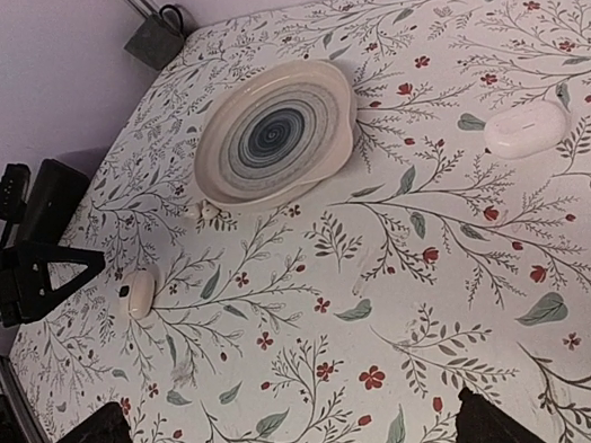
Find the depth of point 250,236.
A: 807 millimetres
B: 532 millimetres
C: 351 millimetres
C: 351 millimetres
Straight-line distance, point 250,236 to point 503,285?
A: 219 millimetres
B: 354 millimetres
A: 219 millimetres
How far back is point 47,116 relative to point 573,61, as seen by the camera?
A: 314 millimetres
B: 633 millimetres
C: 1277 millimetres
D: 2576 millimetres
A: 314 millimetres
